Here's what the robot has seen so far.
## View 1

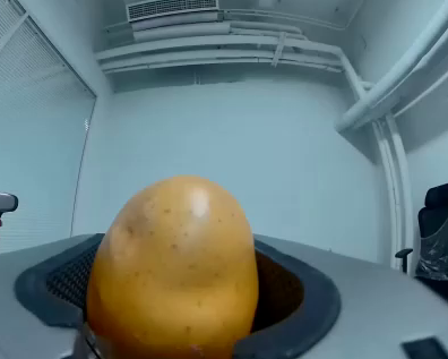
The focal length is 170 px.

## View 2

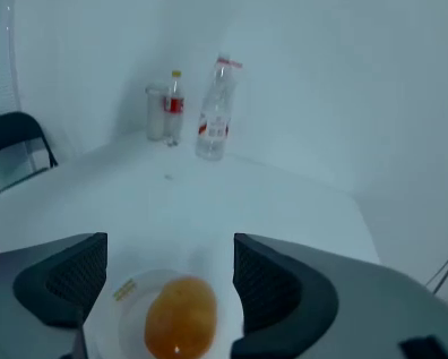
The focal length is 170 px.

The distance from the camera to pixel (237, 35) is 42 centimetres.
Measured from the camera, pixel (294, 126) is 52 centimetres away.
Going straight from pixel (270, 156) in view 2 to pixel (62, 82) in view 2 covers 113 centimetres.
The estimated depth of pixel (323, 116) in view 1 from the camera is 200 centimetres.
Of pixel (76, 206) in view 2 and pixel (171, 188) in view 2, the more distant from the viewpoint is pixel (171, 188) in view 2.
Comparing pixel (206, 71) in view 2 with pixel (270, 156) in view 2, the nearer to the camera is pixel (206, 71) in view 2.
